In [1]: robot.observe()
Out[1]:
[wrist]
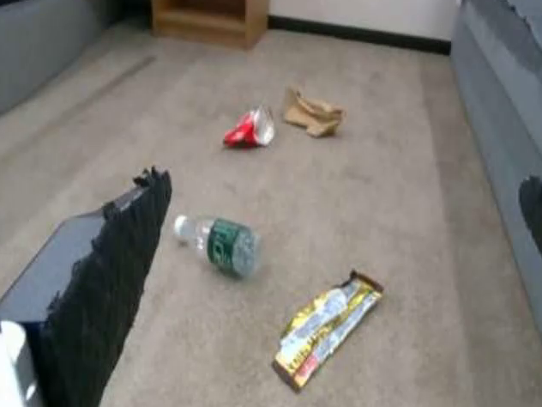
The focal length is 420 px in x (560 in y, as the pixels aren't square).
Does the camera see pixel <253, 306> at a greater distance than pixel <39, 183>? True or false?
False.
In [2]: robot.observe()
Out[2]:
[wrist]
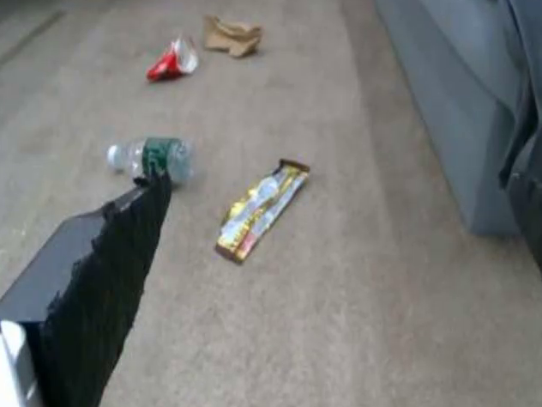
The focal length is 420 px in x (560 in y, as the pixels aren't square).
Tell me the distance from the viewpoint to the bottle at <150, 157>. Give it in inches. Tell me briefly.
Looks like 29 inches.
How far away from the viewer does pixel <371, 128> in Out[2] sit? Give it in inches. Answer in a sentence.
The camera is 34 inches from pixel <371, 128> in Out[2].
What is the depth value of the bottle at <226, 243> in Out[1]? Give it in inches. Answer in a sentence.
It's roughly 26 inches from the lens.
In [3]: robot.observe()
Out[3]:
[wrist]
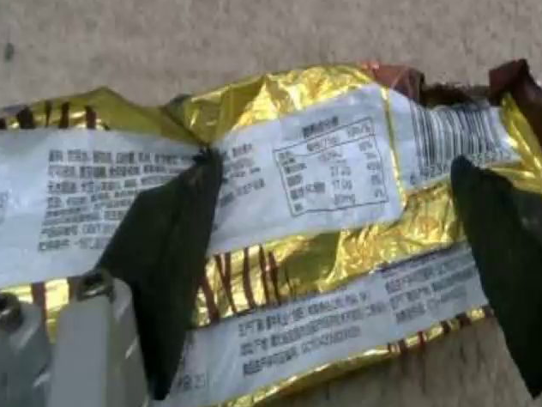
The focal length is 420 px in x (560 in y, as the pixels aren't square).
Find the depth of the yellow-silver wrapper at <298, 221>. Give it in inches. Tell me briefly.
About 6 inches from the camera.
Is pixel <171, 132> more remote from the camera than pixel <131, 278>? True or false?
True.
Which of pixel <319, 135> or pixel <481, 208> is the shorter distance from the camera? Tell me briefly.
Going with pixel <481, 208>.
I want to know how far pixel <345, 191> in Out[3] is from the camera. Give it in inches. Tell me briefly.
Estimated at 6 inches.
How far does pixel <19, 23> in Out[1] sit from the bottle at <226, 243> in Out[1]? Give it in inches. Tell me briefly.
Roughly 34 inches.
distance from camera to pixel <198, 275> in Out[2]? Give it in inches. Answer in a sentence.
The camera is 24 inches from pixel <198, 275> in Out[2].
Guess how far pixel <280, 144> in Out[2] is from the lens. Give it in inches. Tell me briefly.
Somewhere near 33 inches.
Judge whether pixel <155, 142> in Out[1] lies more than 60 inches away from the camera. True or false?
False.
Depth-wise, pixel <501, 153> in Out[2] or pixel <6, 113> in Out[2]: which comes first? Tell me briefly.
Should be pixel <501, 153> in Out[2].
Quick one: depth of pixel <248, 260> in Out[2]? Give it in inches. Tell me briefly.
Close to 25 inches.
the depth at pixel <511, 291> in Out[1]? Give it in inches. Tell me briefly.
Estimated at 27 inches.
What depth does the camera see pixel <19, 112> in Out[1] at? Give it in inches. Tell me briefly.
Somewhere near 45 inches.
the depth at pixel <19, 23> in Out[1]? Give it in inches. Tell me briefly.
Roughly 45 inches.
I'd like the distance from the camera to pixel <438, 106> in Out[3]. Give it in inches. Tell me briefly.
Somewhere near 6 inches.
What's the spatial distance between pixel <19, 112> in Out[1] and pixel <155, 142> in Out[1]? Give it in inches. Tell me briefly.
Just about 15 inches.
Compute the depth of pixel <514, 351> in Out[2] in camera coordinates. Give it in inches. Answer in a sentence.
It's 19 inches away.
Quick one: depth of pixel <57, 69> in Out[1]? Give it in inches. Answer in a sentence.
The camera is 52 inches from pixel <57, 69> in Out[1].
